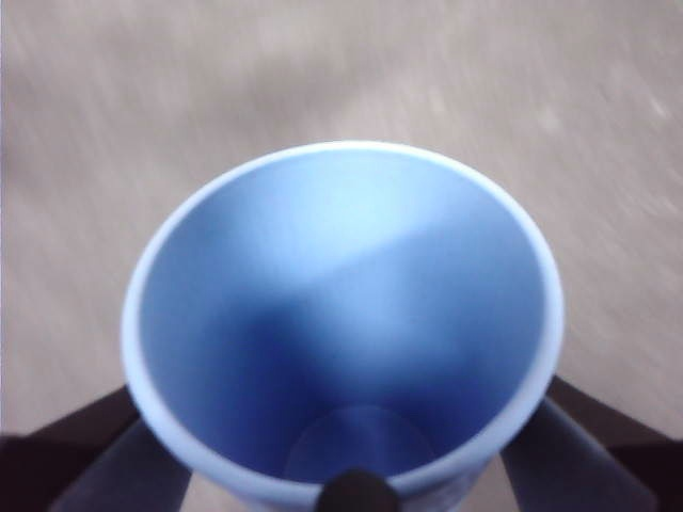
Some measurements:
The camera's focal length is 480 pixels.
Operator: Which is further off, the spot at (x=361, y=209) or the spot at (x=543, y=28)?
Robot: the spot at (x=543, y=28)
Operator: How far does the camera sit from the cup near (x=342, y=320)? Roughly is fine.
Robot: 0.14m
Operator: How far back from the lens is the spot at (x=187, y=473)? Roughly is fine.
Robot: 0.11m
